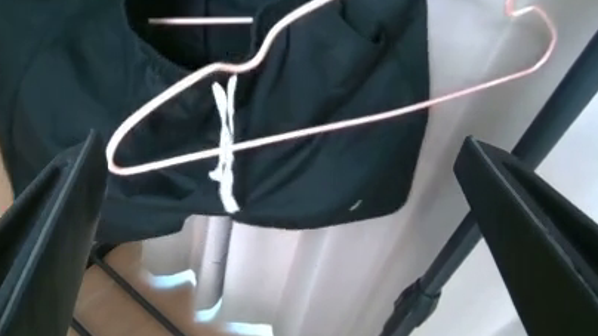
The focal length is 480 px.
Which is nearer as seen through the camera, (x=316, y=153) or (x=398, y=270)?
(x=316, y=153)

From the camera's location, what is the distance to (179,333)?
1239mm

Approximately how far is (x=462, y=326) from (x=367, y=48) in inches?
20.98

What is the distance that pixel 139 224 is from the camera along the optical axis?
0.599 metres

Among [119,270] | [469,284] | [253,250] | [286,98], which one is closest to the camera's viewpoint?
[286,98]

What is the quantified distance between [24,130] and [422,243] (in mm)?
576

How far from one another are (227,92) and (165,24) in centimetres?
9.0

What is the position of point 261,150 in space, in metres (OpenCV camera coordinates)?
(-0.047, -0.020, 0.557)

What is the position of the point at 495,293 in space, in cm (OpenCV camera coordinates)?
(28.0, 18.3, 71.2)

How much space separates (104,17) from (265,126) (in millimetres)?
201

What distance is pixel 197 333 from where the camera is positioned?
125.8cm

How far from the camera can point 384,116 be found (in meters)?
0.536

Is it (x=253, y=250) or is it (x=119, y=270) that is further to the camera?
(x=119, y=270)

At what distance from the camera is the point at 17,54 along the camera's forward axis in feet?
1.366

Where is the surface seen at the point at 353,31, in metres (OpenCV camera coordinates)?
(0.050, -0.130, 0.466)

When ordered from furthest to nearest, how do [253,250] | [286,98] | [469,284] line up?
[253,250]
[469,284]
[286,98]

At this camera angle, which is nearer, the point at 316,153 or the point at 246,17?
the point at 246,17

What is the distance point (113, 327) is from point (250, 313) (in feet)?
1.231

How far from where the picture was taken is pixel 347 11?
466 millimetres

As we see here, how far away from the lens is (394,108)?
53.9 centimetres

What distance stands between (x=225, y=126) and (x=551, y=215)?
0.397 meters

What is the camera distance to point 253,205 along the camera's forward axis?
60.6cm

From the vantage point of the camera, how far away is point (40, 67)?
429 millimetres
